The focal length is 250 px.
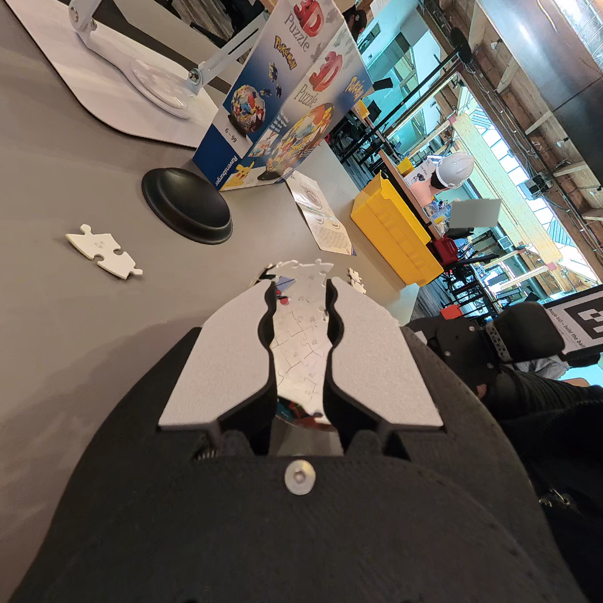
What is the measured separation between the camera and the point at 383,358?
3.13 inches

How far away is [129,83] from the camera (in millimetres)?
277

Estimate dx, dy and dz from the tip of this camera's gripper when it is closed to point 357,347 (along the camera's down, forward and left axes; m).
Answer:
(0.025, -0.059, -0.018)

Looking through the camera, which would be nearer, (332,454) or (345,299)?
(345,299)

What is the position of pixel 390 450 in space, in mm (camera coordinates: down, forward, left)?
(37, 63, -22)

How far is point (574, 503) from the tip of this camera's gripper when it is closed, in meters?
0.319

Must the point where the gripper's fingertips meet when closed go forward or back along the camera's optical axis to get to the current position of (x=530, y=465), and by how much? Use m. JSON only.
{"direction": "forward", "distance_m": 0.138}

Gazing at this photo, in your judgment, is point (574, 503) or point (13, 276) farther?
point (574, 503)

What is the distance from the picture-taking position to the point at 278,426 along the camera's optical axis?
20.6 centimetres

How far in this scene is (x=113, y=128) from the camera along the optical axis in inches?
9.25

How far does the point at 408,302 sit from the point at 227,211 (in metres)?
0.533

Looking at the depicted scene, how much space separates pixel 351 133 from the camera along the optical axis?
4.122 m

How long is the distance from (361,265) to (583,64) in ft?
14.719

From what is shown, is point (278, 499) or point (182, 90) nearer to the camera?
point (278, 499)

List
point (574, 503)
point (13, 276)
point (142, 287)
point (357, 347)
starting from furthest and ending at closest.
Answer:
point (574, 503)
point (142, 287)
point (13, 276)
point (357, 347)

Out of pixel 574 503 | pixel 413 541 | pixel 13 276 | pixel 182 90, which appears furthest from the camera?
pixel 182 90

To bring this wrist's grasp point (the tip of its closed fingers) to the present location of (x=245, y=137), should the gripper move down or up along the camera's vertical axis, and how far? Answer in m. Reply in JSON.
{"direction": "up", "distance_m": 0.161}

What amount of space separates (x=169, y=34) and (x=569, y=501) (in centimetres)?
79.7

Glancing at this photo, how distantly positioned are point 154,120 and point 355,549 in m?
0.377

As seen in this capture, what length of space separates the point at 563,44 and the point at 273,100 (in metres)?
4.725

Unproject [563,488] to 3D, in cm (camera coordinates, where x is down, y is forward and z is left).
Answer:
(17.9, 24.3, -25.2)

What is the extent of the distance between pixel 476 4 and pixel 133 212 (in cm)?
714.2

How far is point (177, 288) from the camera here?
0.201m

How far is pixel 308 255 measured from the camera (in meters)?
0.391

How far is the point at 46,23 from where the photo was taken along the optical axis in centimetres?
23.3

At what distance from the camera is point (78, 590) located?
0.121ft

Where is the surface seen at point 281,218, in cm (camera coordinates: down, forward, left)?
(-12.6, 38.6, 3.1)
